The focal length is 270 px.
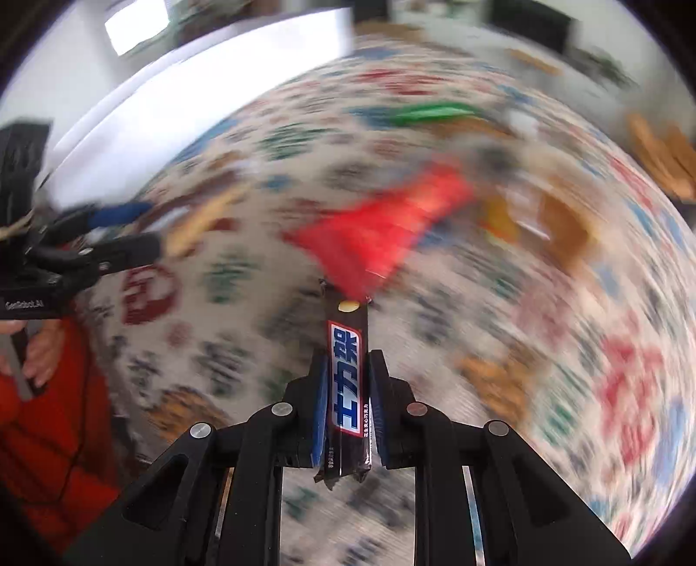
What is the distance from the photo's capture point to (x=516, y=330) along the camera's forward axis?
13.9 centimetres

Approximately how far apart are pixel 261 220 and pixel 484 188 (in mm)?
178

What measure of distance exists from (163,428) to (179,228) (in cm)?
16.0

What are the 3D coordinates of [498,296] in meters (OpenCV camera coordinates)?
(0.096, 0.005, 0.150)

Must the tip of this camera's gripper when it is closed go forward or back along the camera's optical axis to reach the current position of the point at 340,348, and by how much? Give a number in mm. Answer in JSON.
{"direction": "back", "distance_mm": 19}

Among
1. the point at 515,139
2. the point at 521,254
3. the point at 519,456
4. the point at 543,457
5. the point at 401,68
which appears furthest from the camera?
the point at 401,68

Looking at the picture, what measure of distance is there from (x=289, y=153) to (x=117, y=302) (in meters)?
0.207

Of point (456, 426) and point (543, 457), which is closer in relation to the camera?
point (456, 426)

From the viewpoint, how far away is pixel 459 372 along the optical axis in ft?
0.437

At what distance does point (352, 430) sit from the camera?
0.096 m

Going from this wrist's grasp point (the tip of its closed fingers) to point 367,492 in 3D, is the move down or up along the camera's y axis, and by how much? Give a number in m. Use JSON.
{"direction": "down", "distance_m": 0.068}

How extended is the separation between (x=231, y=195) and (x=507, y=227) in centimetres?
22.3

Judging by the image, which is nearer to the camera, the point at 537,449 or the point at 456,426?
the point at 456,426

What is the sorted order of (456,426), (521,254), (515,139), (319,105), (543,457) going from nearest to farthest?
(456,426) → (543,457) → (521,254) → (515,139) → (319,105)

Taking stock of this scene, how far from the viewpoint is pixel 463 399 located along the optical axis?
0.414 feet

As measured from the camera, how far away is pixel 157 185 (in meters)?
0.233

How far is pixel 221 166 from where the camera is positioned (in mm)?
229

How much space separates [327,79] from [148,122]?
256mm

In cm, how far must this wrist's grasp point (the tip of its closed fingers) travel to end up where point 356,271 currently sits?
4.6

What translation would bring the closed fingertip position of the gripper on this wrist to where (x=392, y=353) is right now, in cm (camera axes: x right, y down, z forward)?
(2.5, -0.2, 1.3)

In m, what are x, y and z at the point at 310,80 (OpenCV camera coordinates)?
(-0.051, -0.310, 0.312)

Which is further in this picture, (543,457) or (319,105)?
(319,105)

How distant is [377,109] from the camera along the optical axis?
0.831 feet

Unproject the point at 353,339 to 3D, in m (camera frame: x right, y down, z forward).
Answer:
(0.004, 0.021, 0.111)

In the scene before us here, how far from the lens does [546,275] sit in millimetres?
154

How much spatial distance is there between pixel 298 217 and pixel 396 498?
0.189 metres

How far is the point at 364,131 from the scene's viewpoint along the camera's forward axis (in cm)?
23.3
